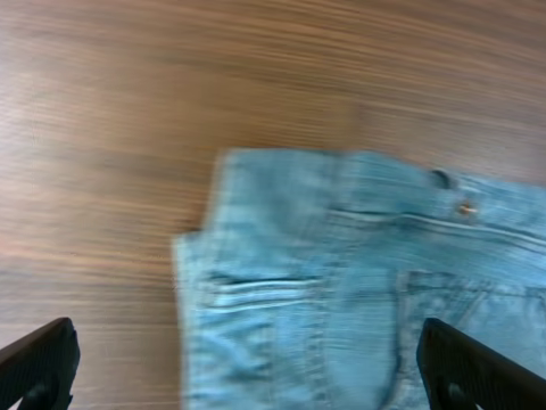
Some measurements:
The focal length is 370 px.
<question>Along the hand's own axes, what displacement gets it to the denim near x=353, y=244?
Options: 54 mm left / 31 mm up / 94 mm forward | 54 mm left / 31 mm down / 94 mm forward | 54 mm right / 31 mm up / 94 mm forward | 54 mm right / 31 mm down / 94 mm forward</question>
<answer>54 mm right / 31 mm down / 94 mm forward</answer>
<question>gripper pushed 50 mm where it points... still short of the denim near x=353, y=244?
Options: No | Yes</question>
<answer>Yes</answer>
